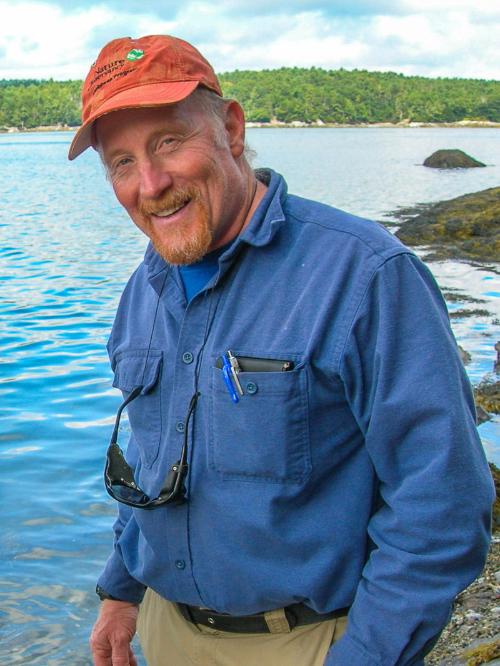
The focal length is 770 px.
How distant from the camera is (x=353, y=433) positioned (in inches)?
74.7

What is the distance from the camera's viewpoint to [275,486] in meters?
1.91

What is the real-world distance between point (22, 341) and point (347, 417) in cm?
874

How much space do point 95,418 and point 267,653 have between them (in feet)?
18.5

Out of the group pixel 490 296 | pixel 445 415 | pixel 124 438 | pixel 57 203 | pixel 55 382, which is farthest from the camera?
pixel 57 203

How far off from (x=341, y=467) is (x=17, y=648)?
3.16 m

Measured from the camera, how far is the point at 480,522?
1736mm

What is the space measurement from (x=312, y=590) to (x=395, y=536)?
0.93 feet

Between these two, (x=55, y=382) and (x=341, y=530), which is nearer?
(x=341, y=530)

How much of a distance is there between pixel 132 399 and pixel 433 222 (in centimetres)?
1836

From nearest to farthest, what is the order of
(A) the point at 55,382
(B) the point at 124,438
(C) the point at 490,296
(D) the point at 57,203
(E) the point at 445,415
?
(E) the point at 445,415 → (B) the point at 124,438 → (A) the point at 55,382 → (C) the point at 490,296 → (D) the point at 57,203

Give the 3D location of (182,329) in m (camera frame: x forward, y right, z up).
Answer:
(2.14, -0.19, 0.01)

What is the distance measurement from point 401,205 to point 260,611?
26.3 meters

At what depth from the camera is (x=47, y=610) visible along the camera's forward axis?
464 cm

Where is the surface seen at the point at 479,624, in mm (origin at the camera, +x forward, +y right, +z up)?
(3436, 1028, -1308)

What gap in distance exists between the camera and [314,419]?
1881 mm

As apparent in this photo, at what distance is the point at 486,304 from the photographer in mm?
11680

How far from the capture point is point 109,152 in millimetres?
2299

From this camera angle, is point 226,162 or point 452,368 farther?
point 226,162

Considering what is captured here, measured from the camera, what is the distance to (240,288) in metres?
2.06

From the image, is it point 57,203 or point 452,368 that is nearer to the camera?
point 452,368

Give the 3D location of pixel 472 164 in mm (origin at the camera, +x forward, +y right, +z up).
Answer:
(44906, 13067, 9915)

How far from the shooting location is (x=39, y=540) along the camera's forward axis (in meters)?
5.44
